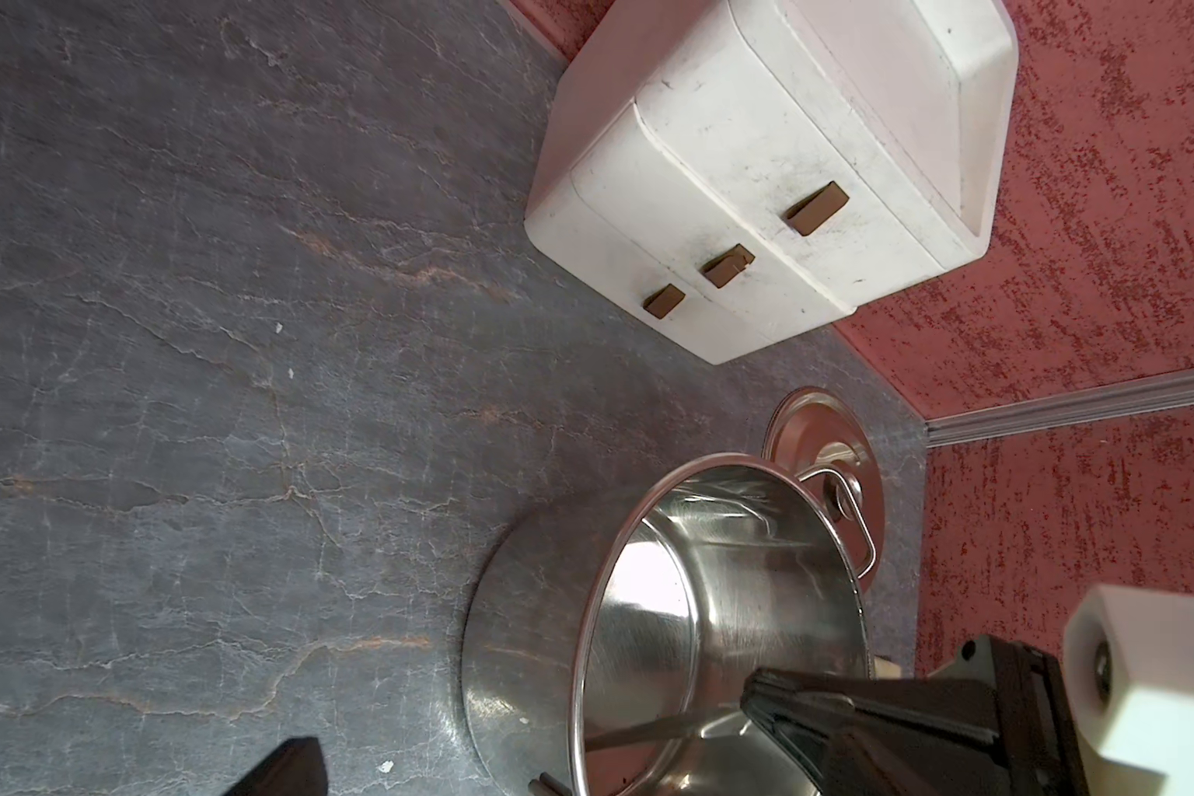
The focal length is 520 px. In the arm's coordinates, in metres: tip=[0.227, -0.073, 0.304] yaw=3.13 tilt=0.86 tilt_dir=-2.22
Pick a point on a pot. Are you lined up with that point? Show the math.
Pot: at (645, 593)
Spot straight below the gripper: (314, 623)
Error right in the picture ≈ 0.279 m
Error up in the picture ≈ 0.009 m
Picture right, in the arm's axes = (cos(yaw), sin(yaw)) = (cos(3.13), sin(3.13)) = (-1.000, 0.012)
Picture up, in the arm's axes = (-sin(yaw), cos(yaw)) = (-0.012, -1.000)
Move = error right × picture right + error up × picture up = 0.279 × (-1.000, 0.012) + 0.009 × (-0.012, -1.000) = (-0.279, -0.006) m
Goal = tip + move = (0.227, -0.073) + (-0.279, -0.006) = (-0.052, -0.079) m
Length of the move = √((-0.279)² + (-0.006)²) = 0.279 m
Lined up (within 0.02 m)? 0.279 ≥ 0.02, so no
